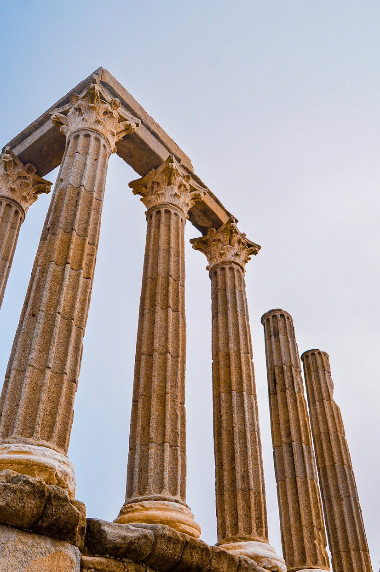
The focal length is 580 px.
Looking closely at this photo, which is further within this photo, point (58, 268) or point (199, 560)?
point (58, 268)

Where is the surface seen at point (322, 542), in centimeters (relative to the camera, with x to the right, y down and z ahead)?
(367, 709, 1589)

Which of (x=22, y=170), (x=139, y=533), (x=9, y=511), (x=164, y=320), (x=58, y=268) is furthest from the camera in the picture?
(x=22, y=170)

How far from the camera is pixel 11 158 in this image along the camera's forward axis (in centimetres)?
1578

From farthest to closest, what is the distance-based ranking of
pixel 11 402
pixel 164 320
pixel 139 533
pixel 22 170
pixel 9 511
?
pixel 22 170 > pixel 164 320 > pixel 11 402 > pixel 139 533 > pixel 9 511

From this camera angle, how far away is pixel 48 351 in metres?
9.66

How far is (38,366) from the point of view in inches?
372

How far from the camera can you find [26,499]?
6108 millimetres

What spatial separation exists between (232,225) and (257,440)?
6.97m

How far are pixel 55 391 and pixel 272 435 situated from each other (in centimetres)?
1094

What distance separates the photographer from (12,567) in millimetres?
5915

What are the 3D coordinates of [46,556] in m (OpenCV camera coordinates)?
(-1.56, 2.94, 6.28)

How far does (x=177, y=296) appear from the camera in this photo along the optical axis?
1400 centimetres

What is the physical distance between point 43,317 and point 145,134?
7541 mm

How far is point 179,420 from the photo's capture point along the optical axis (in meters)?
12.1

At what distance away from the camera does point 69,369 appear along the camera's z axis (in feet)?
32.0

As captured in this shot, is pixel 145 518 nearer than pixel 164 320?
Yes

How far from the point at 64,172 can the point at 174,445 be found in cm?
612

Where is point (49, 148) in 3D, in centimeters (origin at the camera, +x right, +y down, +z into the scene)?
(-378, -369, 1559)

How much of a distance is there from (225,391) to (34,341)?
6529 millimetres

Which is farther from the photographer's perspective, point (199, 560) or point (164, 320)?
point (164, 320)

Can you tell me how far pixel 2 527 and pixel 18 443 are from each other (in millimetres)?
2571

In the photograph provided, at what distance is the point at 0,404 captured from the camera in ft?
30.2
